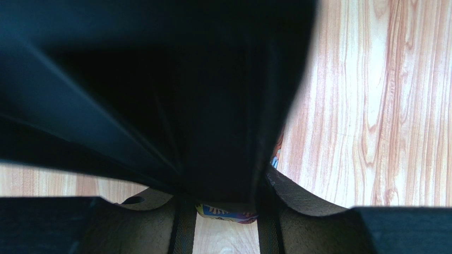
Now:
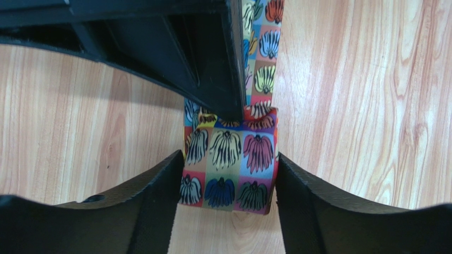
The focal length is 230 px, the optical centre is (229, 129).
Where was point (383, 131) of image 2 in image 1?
[354, 199]
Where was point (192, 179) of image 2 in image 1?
moved
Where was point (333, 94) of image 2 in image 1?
[301, 167]
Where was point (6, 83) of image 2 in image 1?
out of view
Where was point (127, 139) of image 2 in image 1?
hidden
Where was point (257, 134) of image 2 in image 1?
moved
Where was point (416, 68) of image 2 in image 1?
[383, 134]
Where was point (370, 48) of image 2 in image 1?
[337, 118]
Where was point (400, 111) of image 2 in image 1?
[370, 179]
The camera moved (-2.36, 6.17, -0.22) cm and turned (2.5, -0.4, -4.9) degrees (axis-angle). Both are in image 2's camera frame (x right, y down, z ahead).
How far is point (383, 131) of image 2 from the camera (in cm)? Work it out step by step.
Same point in image 1: (354, 199)
Lens distortion: small
Corrected for the turn = (354, 199) rotated by (-2.5, 0.4, 4.9) degrees = (351, 221)
Disparity in y = 221 - 131 = 90 px
Pixels from centre = 221 - 129 = 92 px
Depth = (focal length * move down - pixels from centre * move ahead) / disparity = (230 * 6.17 - 92 * (-0.22)) / 90 = (1419.1 - (-20.24)) / 90 = 1439.34 / 90 = 16.0 cm
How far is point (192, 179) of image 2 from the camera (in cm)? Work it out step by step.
Same point in image 1: it moved, so can't triangulate
Depth ~ 11.6 cm
